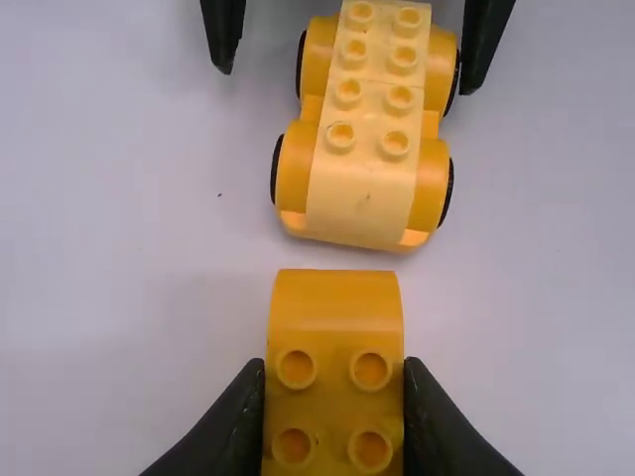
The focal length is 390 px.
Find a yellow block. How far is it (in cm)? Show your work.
Location: (333, 367)
Edge pixels: (266, 372), (402, 372)
Size in the image = 402 − 266 = 136 px
Real size ≈ 3.0 cm
Depth = focal length × real size ÷ size in the image = 390 × 3.0 ÷ 136 = 8.6 cm
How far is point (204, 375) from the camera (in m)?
0.134
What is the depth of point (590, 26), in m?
0.181
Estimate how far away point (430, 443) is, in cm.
6.4
